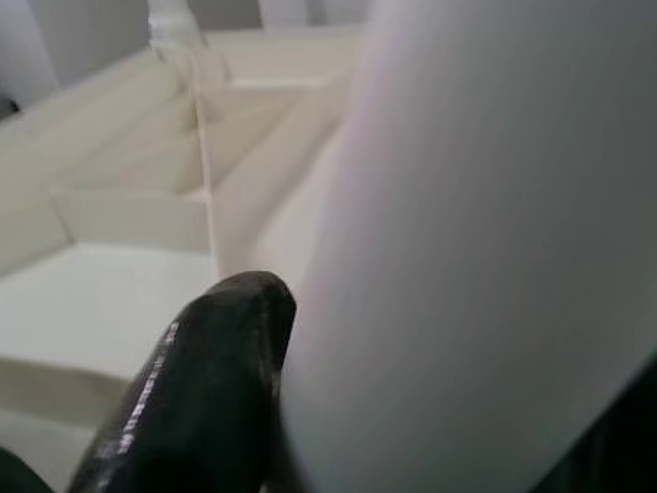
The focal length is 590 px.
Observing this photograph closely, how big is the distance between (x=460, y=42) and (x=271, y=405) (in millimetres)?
43

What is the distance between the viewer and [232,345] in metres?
0.066

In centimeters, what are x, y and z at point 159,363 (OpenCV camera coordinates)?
(-1.8, 1.3, 6.4)

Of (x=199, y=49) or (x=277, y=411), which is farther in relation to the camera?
(x=199, y=49)

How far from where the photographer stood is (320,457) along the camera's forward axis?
0.203ft

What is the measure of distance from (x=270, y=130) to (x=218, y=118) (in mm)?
45

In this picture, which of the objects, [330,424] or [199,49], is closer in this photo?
[330,424]

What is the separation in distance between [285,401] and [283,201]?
0.826 ft

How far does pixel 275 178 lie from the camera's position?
321mm

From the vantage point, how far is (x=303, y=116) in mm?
364

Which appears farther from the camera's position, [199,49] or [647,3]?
[199,49]

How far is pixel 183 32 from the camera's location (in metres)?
0.503

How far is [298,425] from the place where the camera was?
6.3cm

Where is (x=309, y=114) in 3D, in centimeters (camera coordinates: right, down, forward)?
(-1.2, -8.4, 36.7)

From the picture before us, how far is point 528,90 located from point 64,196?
0.968 feet

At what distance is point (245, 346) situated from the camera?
0.066 m

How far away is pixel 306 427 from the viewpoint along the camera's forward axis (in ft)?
0.205
